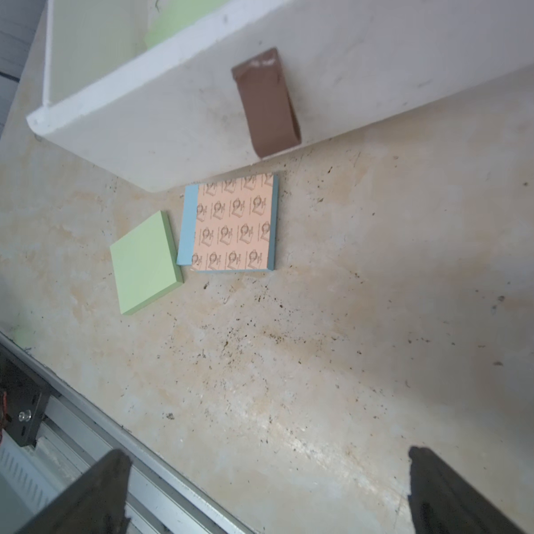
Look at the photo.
Would the small brown tab handle make it through a 3.9 centimeters-wide passage?
(a) Yes (b) No
(a) Yes
In this picture, how far from the camera is the small brown tab handle?
(a) 12.0 centimeters (b) 20.5 centimeters
(a) 12.0 centimeters
